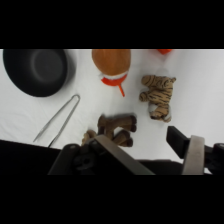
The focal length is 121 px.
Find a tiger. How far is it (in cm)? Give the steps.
Position in the image: (157, 97)
Opposite edges: (153, 118), (159, 76)
Size in pixels = √((159 - 153)² + (118 - 76)²) = 42 px
True size ≈ 11.9 cm
Distance = focal length · true size / size in pixels = 121 · 11.9 / 42 = 34.3 cm
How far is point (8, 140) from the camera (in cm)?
46.5
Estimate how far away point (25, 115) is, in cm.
43.1
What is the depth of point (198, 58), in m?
0.345
